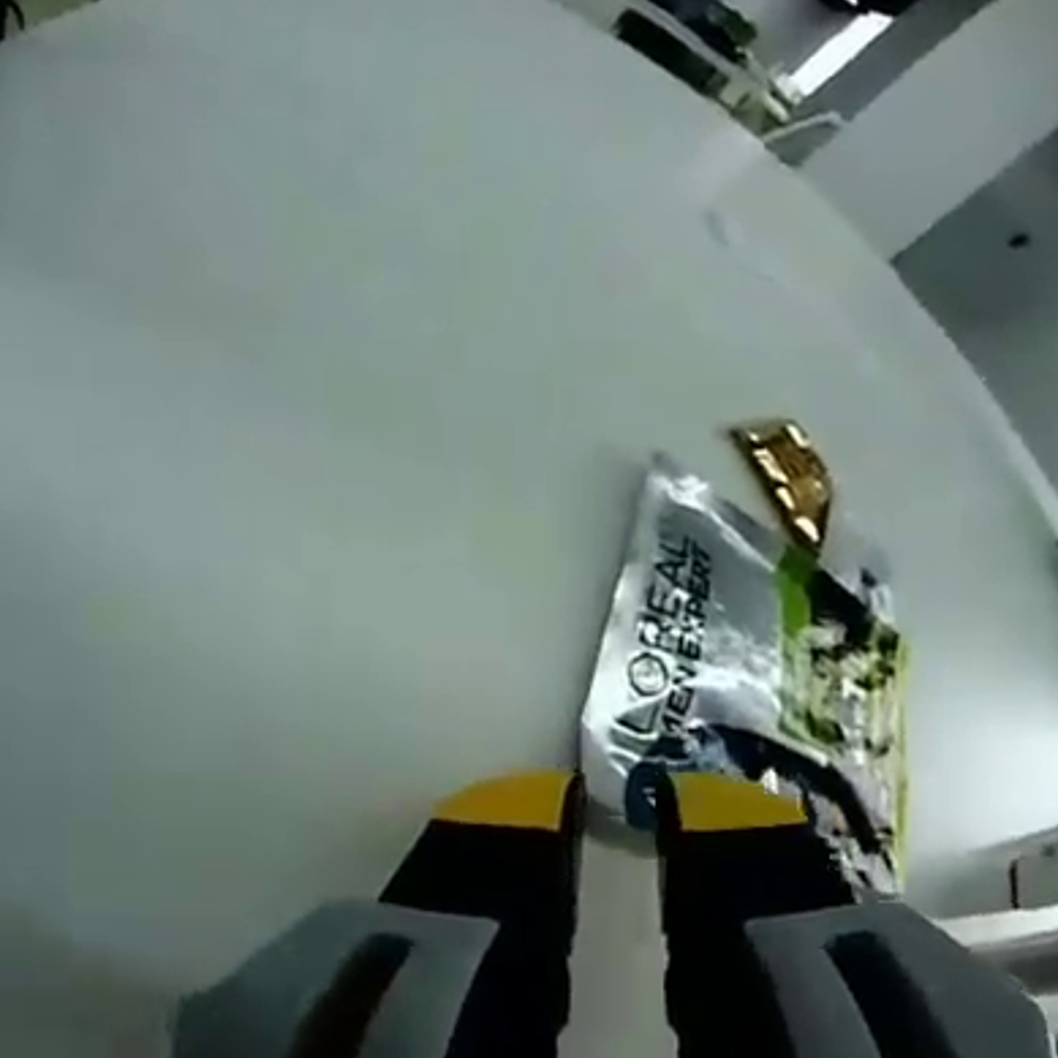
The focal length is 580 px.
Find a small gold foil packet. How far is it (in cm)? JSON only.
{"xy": [781, 455], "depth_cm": 25.2}
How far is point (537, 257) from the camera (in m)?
0.22
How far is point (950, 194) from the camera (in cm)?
215.4
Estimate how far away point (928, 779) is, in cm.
21.3
